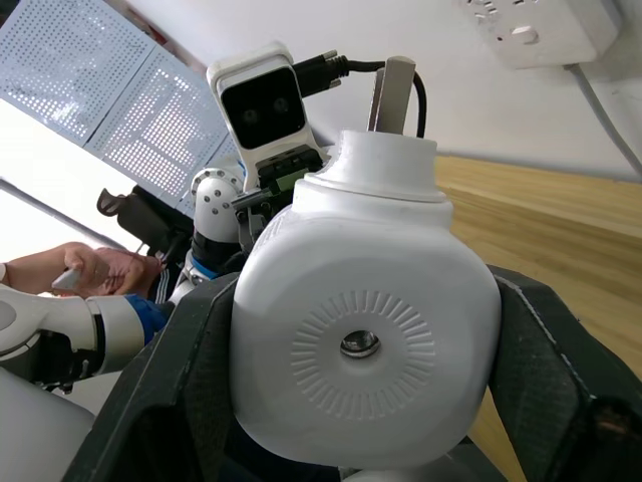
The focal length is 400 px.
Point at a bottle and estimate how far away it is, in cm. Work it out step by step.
Location: (366, 310)
Endpoints: (238, 284), (500, 317)
Apparent size = sqrt((500 - 238)^2 + (317 - 284)^2) = 264 px
True size ≈ 5.4 cm
Depth = focal length * true size / apparent size = 400 * 5.4 / 264 = 8.2 cm
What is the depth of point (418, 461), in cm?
8.7
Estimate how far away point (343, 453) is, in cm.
8.7
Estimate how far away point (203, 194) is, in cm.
31.9
